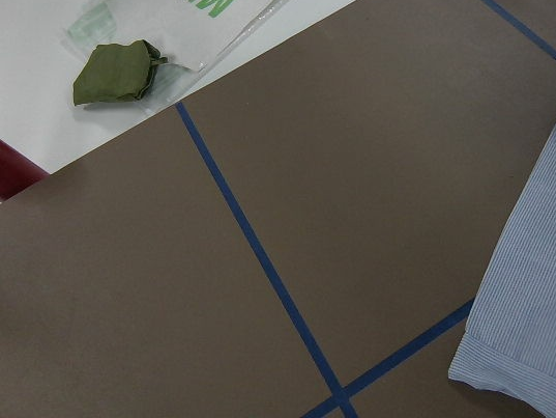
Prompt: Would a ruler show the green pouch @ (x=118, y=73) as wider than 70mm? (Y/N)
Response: Y.

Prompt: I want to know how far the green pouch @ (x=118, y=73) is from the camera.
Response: The depth is 765mm.

